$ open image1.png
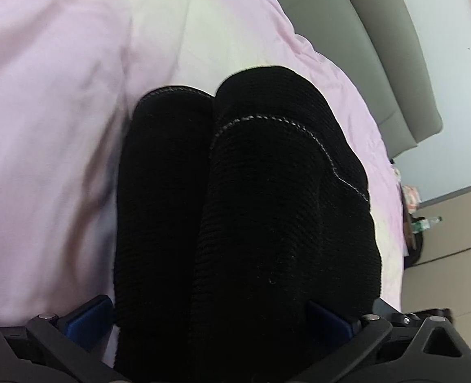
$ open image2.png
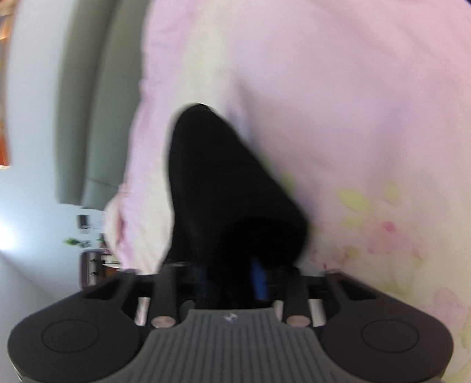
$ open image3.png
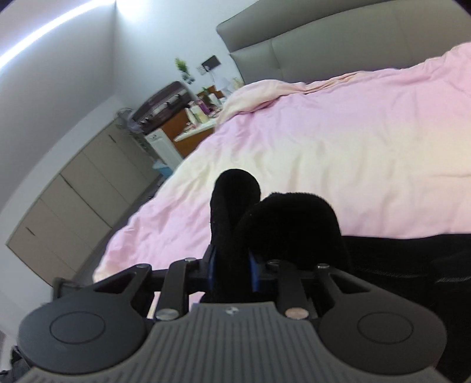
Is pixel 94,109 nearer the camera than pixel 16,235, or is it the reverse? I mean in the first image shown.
Pixel 16,235, I think.

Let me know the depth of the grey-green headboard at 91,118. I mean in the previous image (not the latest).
Maybe 91.6 cm.

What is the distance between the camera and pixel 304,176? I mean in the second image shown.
Estimated at 16.5 cm.

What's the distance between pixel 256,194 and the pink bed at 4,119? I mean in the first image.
approx 12.6 cm

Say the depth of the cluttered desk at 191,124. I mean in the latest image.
Looks like 159.9 cm.

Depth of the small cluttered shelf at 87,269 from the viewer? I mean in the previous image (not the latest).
It's roughly 167.7 cm from the lens.

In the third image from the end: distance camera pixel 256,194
Pixel 256,194 sits about 11.6 cm away.

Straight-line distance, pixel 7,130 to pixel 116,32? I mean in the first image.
It's about 12.6 cm.

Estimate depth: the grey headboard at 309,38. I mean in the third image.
73.7 cm or so.

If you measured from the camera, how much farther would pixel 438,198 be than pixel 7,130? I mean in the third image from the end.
About 184.5 cm.

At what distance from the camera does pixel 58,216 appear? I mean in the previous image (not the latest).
Pixel 58,216 sits about 138.2 cm away.

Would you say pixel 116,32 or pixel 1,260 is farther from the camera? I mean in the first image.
Pixel 116,32 is the farther one.

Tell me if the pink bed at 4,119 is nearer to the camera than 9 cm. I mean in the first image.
no

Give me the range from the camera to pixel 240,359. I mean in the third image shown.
I'd say 3.9 cm.

